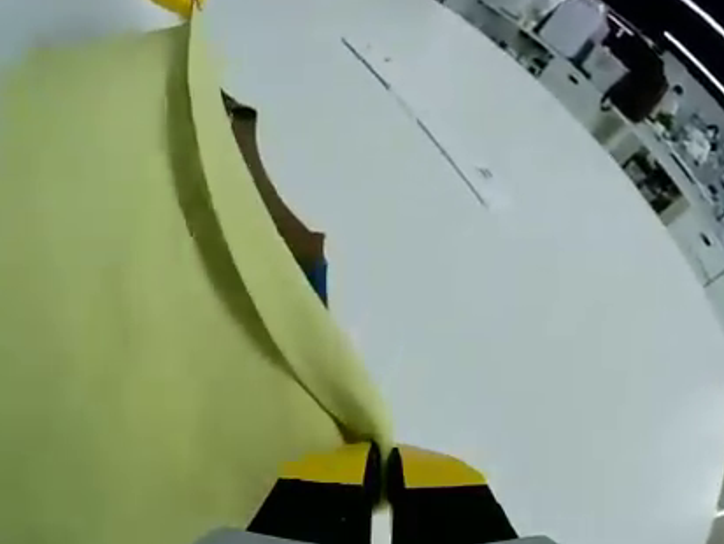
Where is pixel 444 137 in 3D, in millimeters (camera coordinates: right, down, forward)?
(77, -127, 328)

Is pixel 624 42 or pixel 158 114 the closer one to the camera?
pixel 158 114

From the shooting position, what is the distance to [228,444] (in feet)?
0.38

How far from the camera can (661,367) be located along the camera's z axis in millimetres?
277

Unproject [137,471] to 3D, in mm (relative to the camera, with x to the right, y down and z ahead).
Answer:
(-79, 69, 98)

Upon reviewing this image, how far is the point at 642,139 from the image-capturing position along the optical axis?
5.046ft

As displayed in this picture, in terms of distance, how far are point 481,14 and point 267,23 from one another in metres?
2.58

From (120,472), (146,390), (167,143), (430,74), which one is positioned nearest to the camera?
(120,472)

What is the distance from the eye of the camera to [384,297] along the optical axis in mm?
196

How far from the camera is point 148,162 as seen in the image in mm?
168

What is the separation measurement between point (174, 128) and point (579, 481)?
1.048ft

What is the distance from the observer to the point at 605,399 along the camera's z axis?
0.712 ft

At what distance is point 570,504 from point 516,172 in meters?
0.31

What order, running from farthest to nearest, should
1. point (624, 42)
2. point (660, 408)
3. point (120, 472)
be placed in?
point (624, 42) → point (660, 408) → point (120, 472)

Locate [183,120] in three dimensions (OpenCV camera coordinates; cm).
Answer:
(-10.8, -9.1, 19.1)

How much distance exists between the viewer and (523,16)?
6.140 ft

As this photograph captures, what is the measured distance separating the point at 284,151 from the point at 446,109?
0.22 metres

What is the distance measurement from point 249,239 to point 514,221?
0.736ft

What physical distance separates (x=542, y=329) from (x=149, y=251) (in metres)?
0.24

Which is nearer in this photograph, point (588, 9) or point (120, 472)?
point (120, 472)

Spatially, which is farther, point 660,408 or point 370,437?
point 660,408

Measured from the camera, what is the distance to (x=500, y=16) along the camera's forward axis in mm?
2101

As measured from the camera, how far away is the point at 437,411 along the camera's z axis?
0.17m
